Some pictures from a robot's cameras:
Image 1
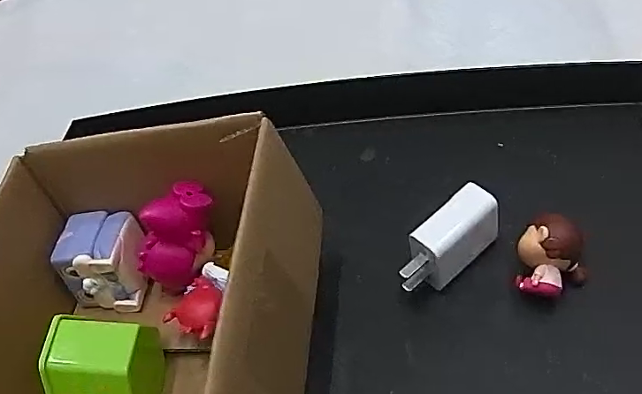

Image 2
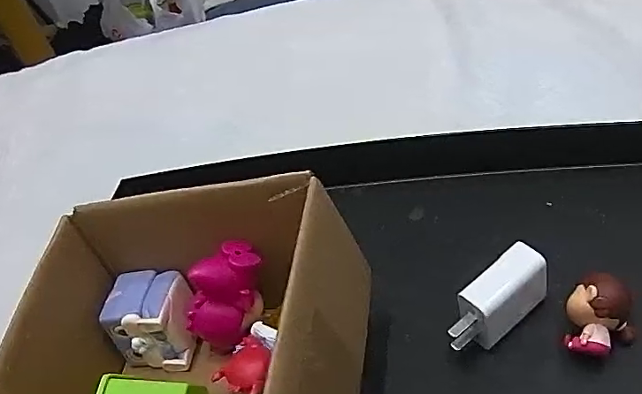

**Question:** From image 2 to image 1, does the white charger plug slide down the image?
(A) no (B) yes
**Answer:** A

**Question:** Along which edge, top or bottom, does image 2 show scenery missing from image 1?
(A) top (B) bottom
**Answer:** A

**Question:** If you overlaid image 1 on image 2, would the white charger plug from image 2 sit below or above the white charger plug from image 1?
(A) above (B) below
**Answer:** B

